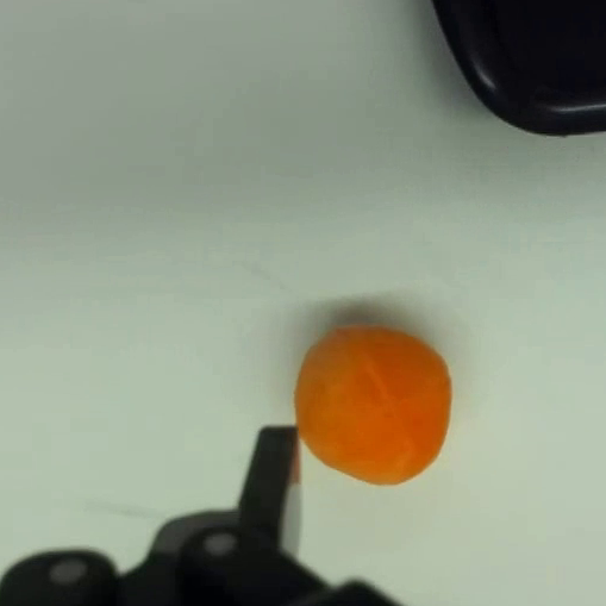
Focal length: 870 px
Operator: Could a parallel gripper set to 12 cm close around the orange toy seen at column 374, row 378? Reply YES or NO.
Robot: YES
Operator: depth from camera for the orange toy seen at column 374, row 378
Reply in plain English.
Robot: Around 30 cm.
